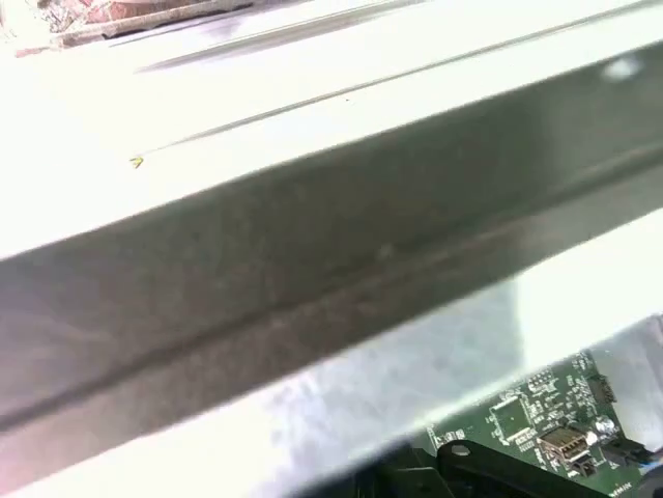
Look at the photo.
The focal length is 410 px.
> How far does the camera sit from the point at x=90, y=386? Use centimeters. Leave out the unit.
10.6
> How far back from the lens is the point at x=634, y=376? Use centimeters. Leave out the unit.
21.4
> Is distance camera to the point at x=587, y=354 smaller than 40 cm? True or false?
True.
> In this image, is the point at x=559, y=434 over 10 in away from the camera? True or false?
False.
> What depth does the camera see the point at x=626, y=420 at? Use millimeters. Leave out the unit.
201
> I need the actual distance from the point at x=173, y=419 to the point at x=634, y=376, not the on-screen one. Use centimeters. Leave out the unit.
22.9
